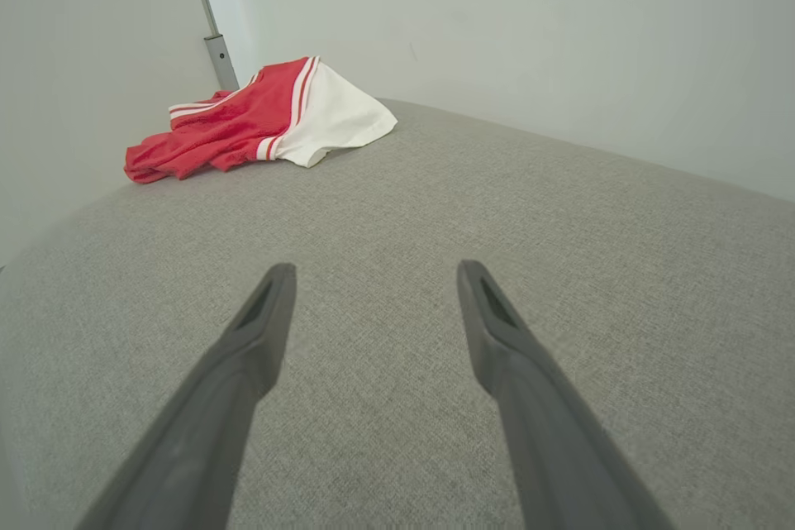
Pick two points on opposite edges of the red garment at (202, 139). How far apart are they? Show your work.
Real size ≈ 20.2 cm
Edge pixels: (125, 173), (306, 96)
Size in the image = sqrt((306 - 125)^2 + (173 - 96)^2) = 197 px
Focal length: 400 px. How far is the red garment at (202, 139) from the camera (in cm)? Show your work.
Distance from the camera = focal length * real size / size in the image = 400 * 20.2 / 197 = 41.0 cm
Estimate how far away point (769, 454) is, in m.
0.141
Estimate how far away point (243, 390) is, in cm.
7.6
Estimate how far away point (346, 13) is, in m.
0.735
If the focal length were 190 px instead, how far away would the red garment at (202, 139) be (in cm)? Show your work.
Distance from the camera = focal length * real size / size in the image = 190 * 20.2 / 197 = 19.5 cm
